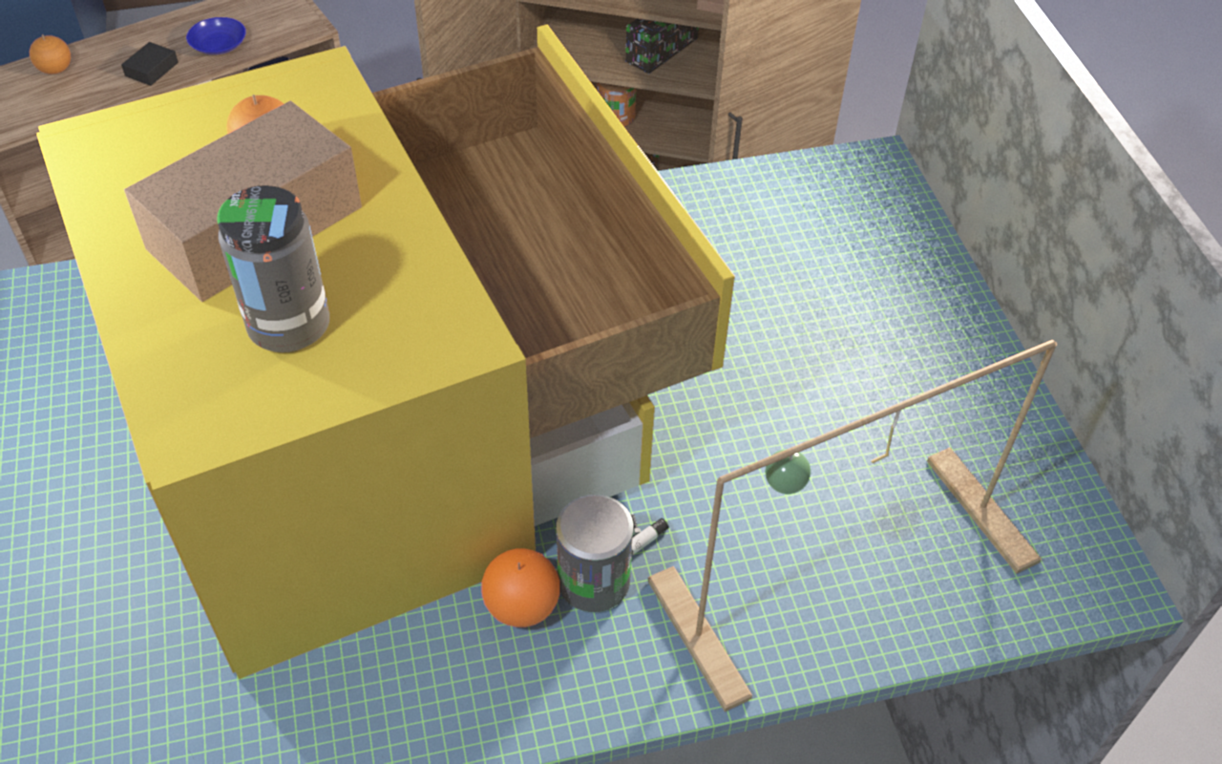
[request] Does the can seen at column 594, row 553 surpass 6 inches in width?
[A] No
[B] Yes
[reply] A
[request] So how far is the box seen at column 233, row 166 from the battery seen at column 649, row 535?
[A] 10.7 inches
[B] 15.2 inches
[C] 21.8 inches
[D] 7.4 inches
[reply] C
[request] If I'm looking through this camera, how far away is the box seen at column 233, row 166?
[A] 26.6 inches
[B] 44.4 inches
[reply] B
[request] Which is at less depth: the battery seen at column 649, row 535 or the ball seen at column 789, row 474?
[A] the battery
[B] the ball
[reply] B
